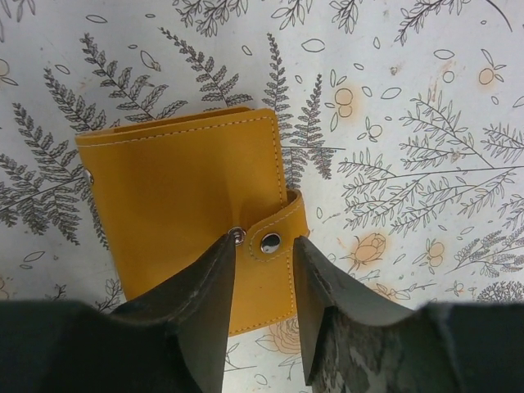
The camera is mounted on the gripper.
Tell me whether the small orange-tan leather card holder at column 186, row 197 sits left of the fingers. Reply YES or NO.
YES
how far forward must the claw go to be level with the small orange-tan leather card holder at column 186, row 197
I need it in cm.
1.1 centimeters
